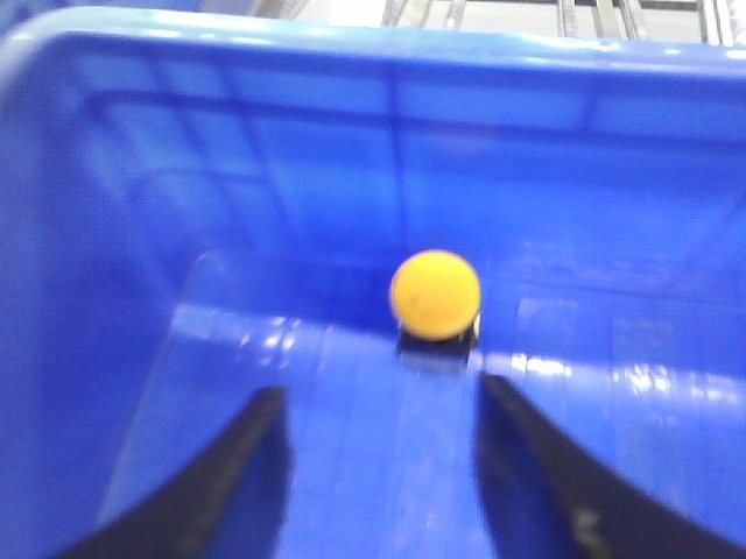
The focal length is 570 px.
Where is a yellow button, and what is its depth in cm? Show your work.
Location: (434, 294)
Edges: (389, 295), (479, 295)
Apparent span = 479 - 389 = 90 px
Physical span: about 3.7 cm
Distance from the camera = focal length * physical span / apparent span = 570 * 3.7 / 90 = 23.4 cm
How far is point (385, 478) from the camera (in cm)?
27.5
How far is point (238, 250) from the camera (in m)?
0.336
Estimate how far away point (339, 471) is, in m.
0.278
